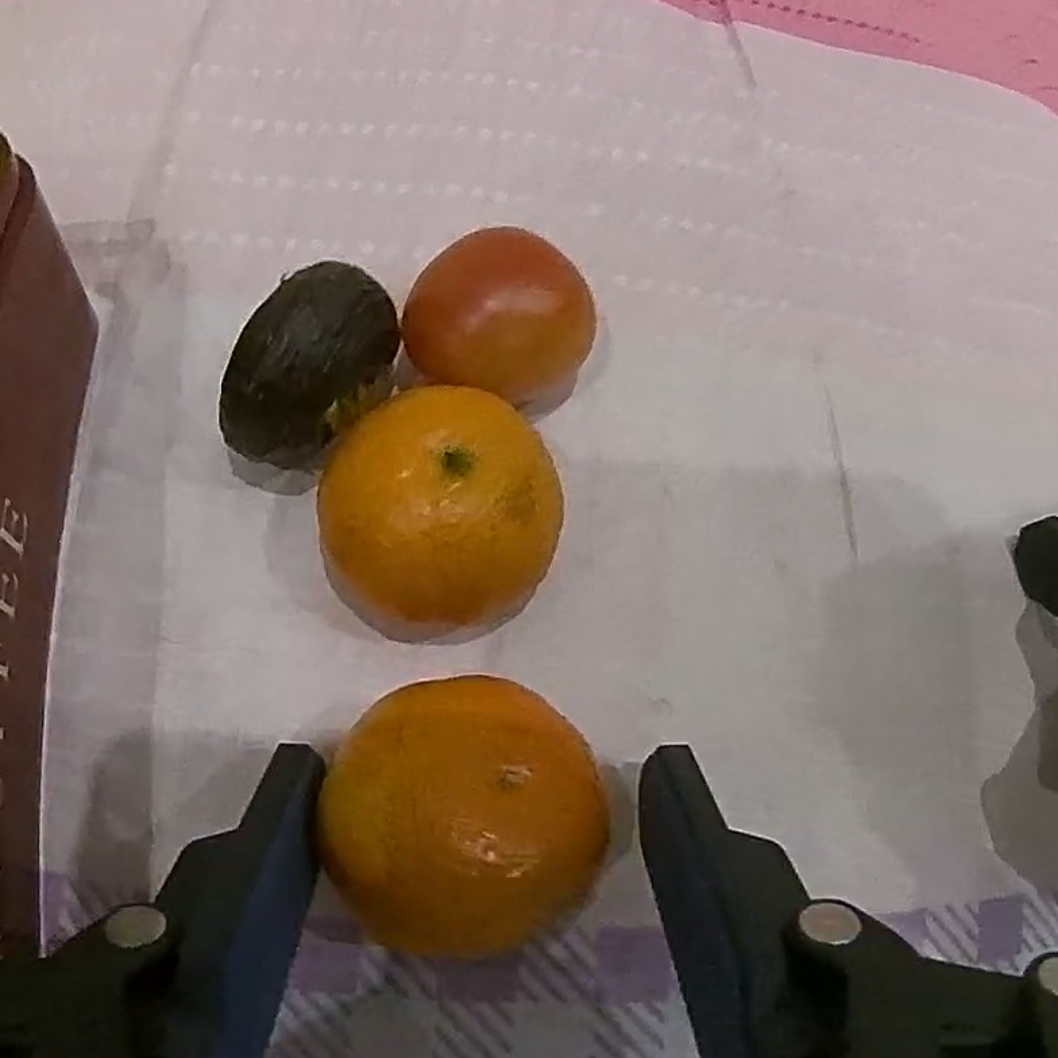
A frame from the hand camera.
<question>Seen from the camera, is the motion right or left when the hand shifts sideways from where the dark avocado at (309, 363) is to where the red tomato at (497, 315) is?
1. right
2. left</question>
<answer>1. right</answer>
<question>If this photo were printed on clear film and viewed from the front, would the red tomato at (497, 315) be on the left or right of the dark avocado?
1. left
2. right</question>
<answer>2. right</answer>
